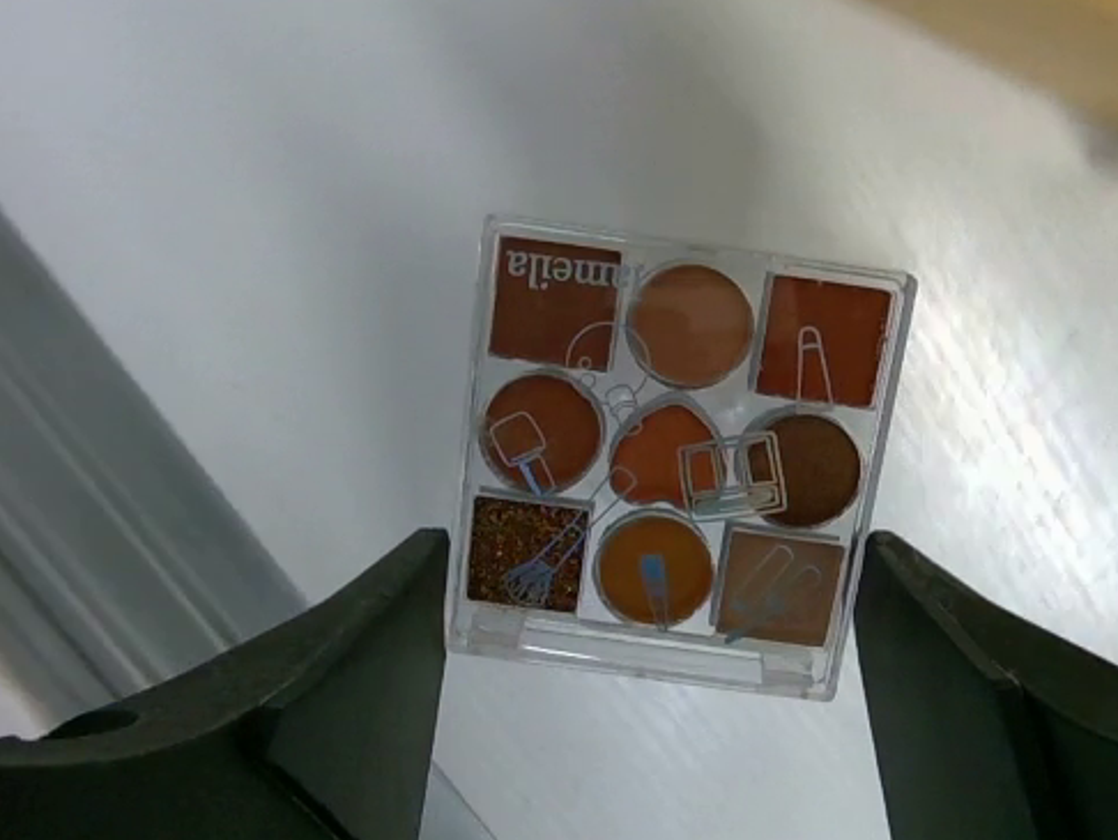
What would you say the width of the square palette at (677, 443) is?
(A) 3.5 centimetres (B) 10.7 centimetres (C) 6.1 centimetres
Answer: C
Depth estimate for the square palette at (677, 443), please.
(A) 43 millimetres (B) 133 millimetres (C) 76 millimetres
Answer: B
